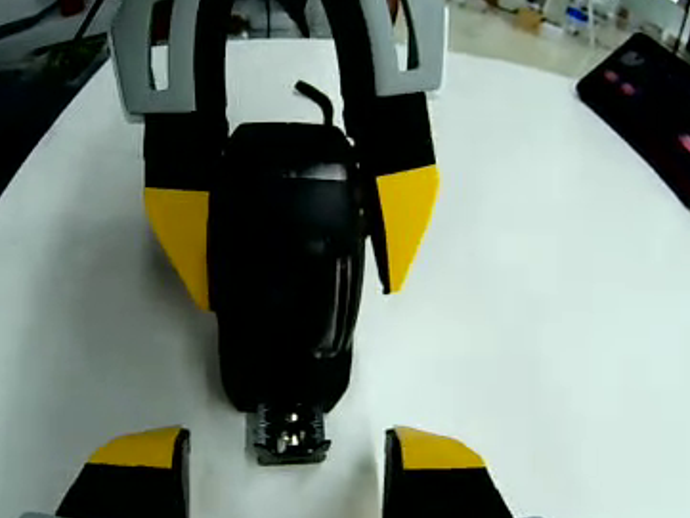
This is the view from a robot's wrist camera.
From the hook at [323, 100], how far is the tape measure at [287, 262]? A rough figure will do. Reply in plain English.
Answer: Going straight from the hook at [323, 100] to the tape measure at [287, 262] covers 26 centimeters.
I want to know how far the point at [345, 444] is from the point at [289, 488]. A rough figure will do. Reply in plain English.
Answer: The 3D distance between the point at [345, 444] and the point at [289, 488] comes to 3 centimeters.
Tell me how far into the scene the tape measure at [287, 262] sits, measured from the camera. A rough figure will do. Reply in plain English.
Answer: The distance between the camera and the tape measure at [287, 262] comes out to 11 centimeters.
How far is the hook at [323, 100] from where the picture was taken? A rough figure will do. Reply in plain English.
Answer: Looking through the camera, the hook at [323, 100] is about 33 centimeters away.
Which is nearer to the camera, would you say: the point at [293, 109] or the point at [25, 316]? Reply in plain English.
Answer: The point at [293, 109] and the point at [25, 316] differ in depth, and the closer of them is the point at [25, 316].
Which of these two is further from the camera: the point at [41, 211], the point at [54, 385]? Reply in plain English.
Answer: Of the point at [41, 211] and the point at [54, 385], the one farther from the camera is the point at [41, 211].
